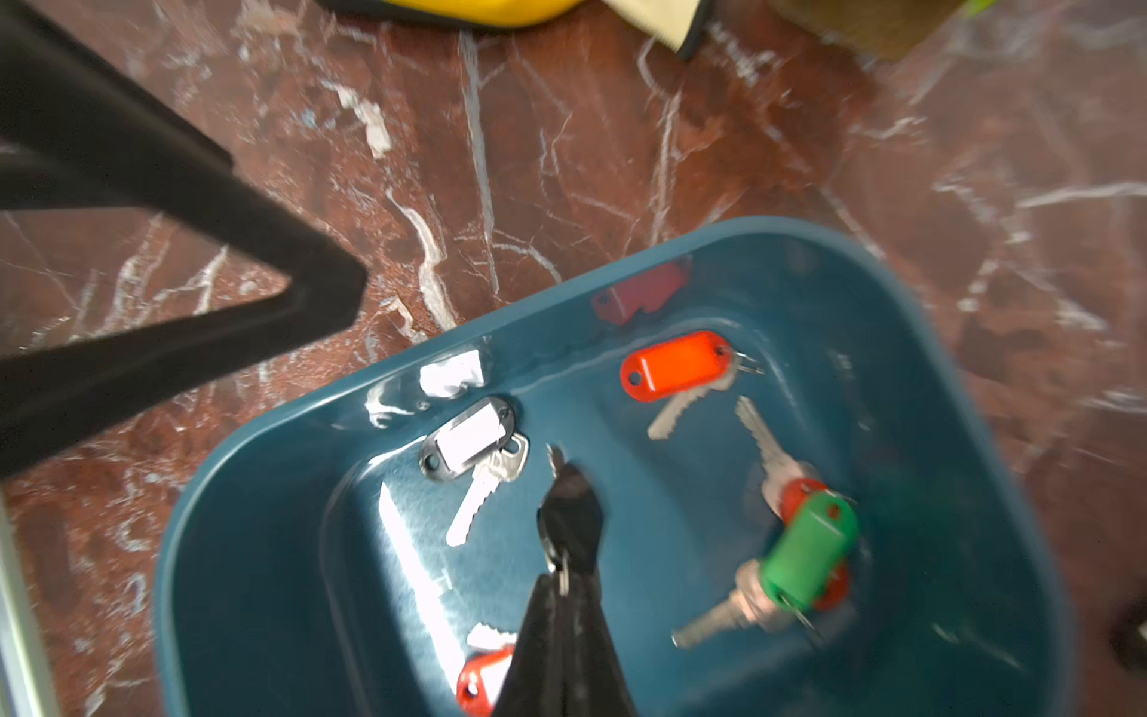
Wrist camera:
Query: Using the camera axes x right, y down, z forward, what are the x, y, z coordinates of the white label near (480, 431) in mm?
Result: (-36, 29, 178)
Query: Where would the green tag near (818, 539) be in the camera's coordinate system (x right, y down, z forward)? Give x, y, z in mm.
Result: (106, 68, 164)
